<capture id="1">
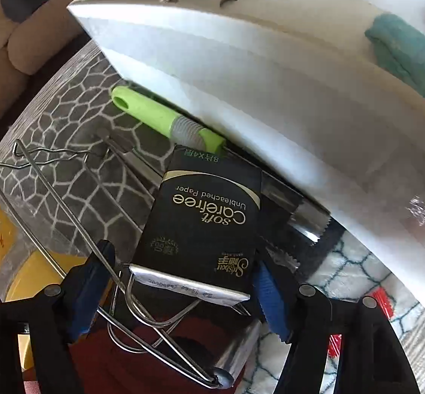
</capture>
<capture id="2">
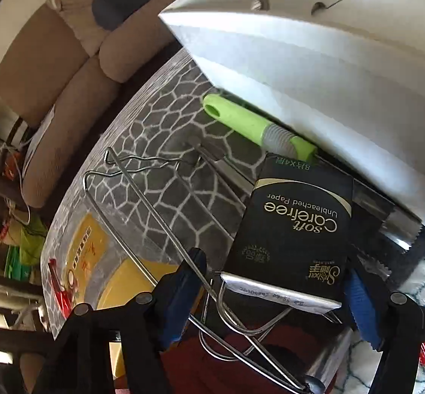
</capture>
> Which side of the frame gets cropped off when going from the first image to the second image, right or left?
right
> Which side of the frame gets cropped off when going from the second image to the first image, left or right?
left
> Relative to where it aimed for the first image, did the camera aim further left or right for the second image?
left
